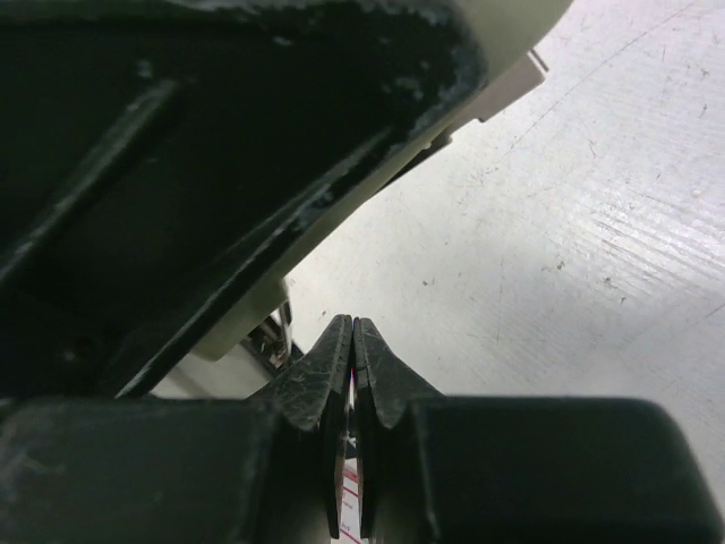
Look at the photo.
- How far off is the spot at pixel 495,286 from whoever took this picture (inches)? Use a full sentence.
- Relative to the camera, the spot at pixel 495,286 sits at a depth of 10 in.
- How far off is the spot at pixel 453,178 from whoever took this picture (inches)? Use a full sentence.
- Relative to the camera, the spot at pixel 453,178 sits at a depth of 11 in.
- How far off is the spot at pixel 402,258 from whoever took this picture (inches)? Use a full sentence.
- Relative to the camera, the spot at pixel 402,258 sits at a depth of 12 in.
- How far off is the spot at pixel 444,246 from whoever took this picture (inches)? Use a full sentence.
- Relative to the camera, the spot at pixel 444,246 sits at a depth of 11 in.
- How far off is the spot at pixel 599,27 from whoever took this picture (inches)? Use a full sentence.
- Relative to the camera, the spot at pixel 599,27 sits at a depth of 9 in.
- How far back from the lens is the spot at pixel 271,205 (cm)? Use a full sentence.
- Relative to the camera, the spot at pixel 271,205 sits at a depth of 6 cm.
